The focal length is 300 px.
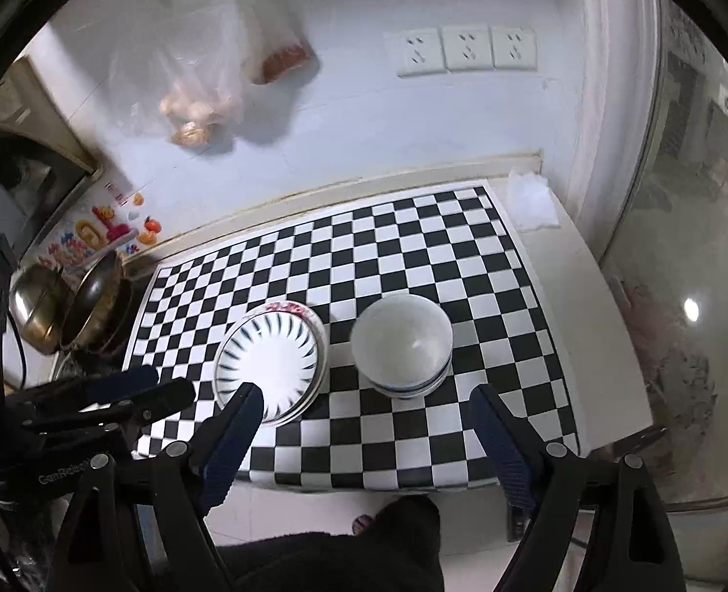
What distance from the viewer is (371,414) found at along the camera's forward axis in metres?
0.384

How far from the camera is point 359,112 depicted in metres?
0.494

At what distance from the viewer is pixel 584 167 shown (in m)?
0.420

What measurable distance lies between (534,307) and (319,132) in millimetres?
497

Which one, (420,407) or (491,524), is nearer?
(420,407)

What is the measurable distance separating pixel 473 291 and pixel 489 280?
3.6cm

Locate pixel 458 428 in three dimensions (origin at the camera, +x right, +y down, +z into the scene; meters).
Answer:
(0.120, 0.167, 0.344)

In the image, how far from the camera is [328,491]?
35.0 cm

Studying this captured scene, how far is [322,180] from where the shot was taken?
2.054ft

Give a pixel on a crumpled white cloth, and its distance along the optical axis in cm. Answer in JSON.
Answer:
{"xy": [531, 200], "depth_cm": 49.3}

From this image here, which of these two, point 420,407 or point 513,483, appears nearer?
point 513,483

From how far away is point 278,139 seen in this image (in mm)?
533

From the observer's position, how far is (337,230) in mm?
611

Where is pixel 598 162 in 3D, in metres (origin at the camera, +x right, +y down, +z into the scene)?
(0.421, -0.245, 0.382)

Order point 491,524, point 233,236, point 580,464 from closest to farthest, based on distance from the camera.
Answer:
1. point 580,464
2. point 233,236
3. point 491,524

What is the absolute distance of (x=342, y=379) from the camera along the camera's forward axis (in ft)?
1.392

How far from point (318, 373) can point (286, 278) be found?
0.242 m

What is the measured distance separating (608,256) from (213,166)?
883mm
